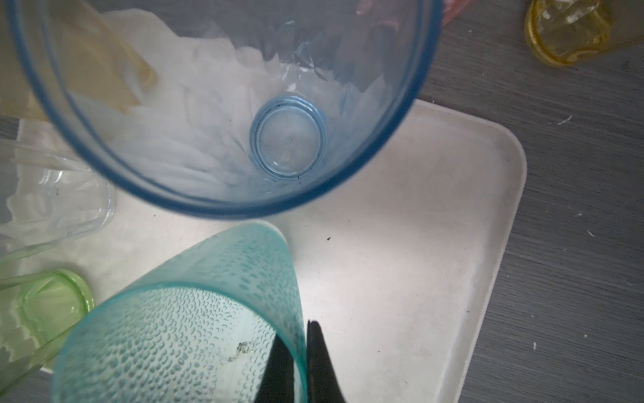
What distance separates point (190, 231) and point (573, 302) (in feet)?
1.052

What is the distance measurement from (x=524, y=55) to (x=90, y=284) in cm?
39.1

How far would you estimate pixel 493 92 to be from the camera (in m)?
0.178

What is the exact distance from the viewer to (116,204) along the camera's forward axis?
18.3 cm

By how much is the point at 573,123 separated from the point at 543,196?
5.8 centimetres

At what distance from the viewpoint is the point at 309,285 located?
0.185 meters

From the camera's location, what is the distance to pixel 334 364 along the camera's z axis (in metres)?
0.188

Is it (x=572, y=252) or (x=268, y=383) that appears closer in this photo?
(x=268, y=383)

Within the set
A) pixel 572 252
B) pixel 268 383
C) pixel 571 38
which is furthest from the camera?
pixel 572 252

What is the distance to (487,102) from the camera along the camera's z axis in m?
0.178

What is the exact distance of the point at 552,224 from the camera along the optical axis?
7.19 inches

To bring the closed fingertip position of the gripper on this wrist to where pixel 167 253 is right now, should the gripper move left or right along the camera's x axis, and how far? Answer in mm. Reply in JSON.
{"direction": "left", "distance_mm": 120}

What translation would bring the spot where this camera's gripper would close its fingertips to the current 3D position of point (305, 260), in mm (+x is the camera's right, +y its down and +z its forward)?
(-7, -7, 89)

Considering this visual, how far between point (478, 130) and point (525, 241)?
0.307ft

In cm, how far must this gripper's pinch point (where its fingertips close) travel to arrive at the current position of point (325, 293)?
9.2

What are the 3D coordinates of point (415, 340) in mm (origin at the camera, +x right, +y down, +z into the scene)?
(85, 106, 187)

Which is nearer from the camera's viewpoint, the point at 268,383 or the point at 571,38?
the point at 268,383

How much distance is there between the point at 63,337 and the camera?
0.541 feet

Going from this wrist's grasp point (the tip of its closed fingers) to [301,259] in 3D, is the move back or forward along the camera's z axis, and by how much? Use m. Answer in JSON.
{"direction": "forward", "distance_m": 0.089}

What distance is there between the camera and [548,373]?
0.621 feet

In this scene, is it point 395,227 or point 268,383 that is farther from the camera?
point 395,227

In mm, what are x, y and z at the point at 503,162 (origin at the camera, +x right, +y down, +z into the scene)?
(151, -30, 178)

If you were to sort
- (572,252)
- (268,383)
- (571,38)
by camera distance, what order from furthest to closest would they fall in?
(572,252), (571,38), (268,383)

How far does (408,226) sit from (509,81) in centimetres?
13.2

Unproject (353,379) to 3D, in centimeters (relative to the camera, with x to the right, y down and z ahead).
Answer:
(3.4, 13.8, 18.9)

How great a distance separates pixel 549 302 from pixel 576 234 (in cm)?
5.6

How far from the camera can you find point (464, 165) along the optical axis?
0.588 feet
